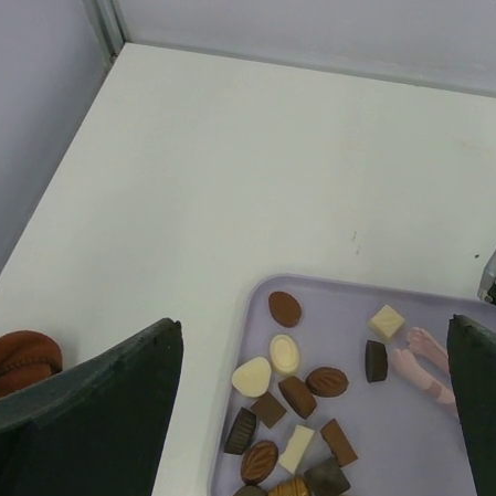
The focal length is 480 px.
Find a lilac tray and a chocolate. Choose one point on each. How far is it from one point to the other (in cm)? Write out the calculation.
Lilac tray: at (408, 475), depth ≈ 38.2 cm
Chocolate: at (245, 420), depth ≈ 38.2 cm
Offset in the image plane ≈ 13.8 cm
Depth offset = 38.2 - 38.2 = 0.0 cm
Total distance = √(offset in the image plane² + depth offset²) = √(13.8² + 0.0²) = 13.8 cm
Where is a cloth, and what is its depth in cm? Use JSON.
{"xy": [18, 359], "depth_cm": 36.3}
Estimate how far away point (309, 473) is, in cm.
36.4
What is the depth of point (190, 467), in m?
0.38
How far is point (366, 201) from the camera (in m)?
0.51
